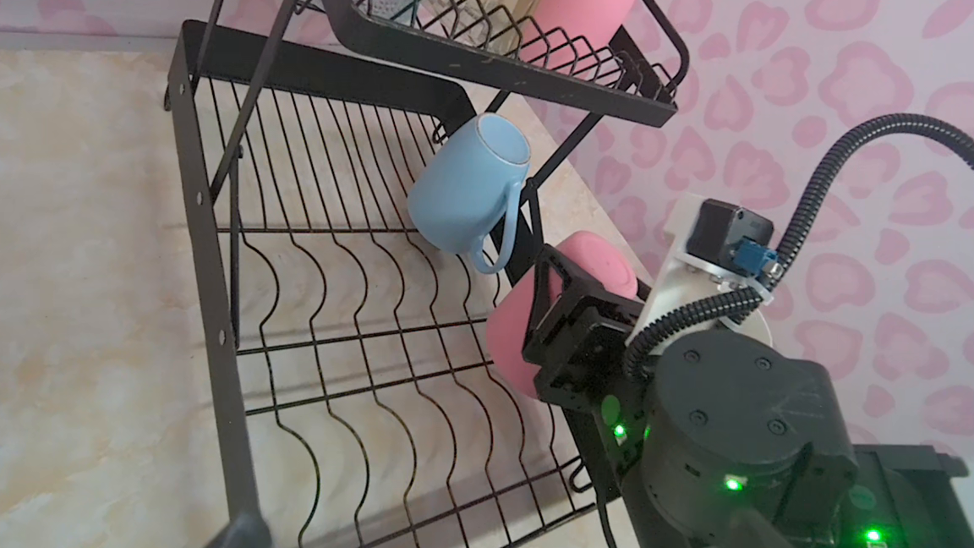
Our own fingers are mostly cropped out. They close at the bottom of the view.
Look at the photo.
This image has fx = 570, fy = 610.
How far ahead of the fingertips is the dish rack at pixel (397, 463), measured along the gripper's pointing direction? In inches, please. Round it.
Approximately 8 in
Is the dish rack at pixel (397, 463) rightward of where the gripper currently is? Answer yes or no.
No
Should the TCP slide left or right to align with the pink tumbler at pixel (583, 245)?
Right
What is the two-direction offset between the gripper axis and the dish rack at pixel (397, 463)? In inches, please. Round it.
Left: 3 in, then down: 9 in
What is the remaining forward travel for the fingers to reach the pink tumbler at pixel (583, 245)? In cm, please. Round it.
Approximately 30 cm
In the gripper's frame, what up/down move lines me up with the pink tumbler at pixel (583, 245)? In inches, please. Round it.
Down: 5 in
